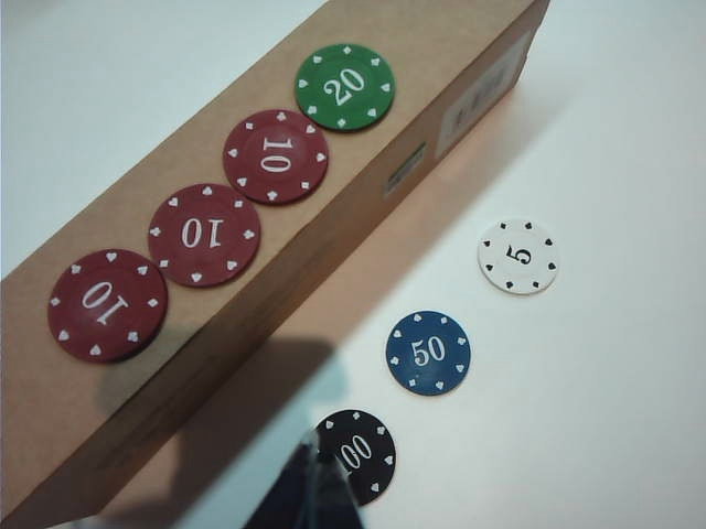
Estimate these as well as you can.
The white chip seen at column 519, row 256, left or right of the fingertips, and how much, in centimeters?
Laterally, the white chip seen at column 519, row 256 lies away from the gripper tips by 8.4 cm to the right.
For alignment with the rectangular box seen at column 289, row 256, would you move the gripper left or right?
To line up with the rectangular box seen at column 289, row 256, the gripper must shift left.
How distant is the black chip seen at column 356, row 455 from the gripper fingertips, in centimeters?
Straight-line range from the fingertips to the black chip seen at column 356, row 455: 12.9 cm.
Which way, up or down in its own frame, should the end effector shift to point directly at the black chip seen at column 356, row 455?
For pointing at the black chip seen at column 356, row 455, the required vertical shift in gripper coordinates is down.
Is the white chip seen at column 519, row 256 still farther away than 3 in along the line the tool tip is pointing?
Yes
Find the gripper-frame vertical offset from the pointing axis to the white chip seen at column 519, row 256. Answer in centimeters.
The up/down move of the end effector in its own frame that lines it up with the white chip seen at column 519, row 256 is 3.5 cm down.
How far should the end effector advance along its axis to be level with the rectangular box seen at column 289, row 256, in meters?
Along the gripper's pointing direction, the rectangular box seen at column 289, row 256 lies ahead of the fingertips by 0.098 m.
